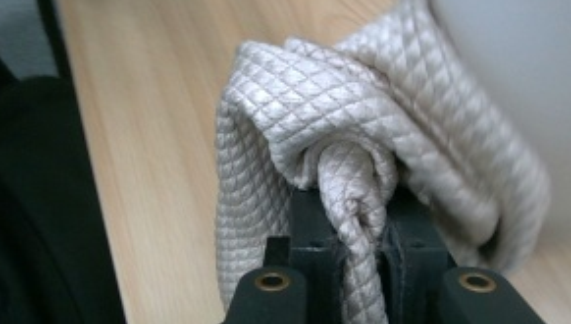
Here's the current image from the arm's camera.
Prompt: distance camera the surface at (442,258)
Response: I'd say 0.073 meters.

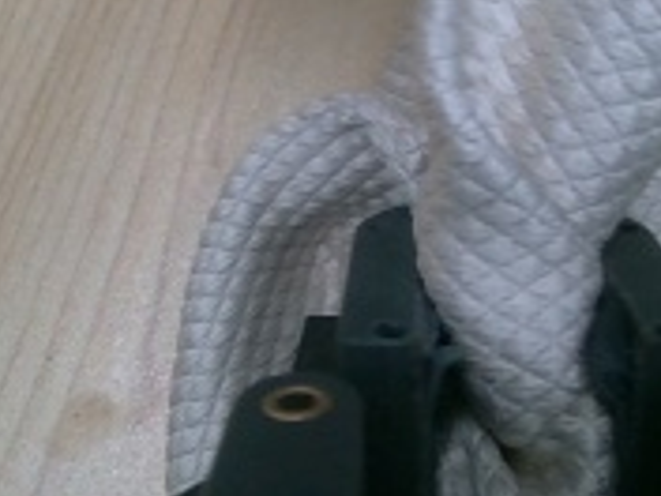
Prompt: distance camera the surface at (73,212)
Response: I'd say 0.120 meters.

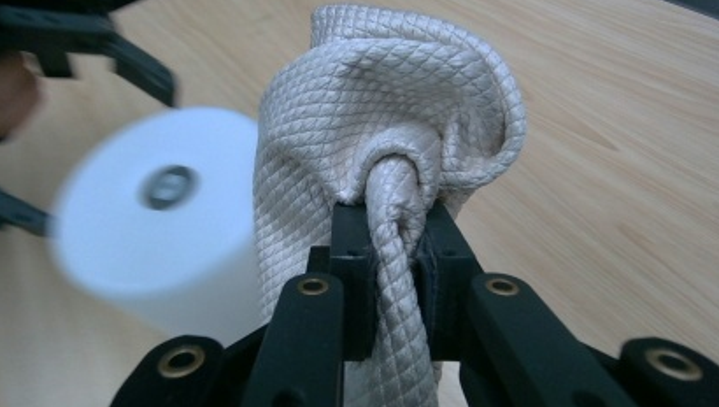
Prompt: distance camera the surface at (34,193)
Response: I'd say 0.296 meters.

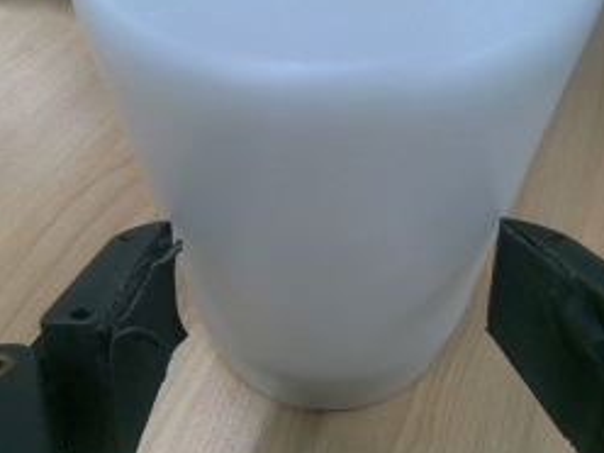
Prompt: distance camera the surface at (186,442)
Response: I'd say 0.152 meters.

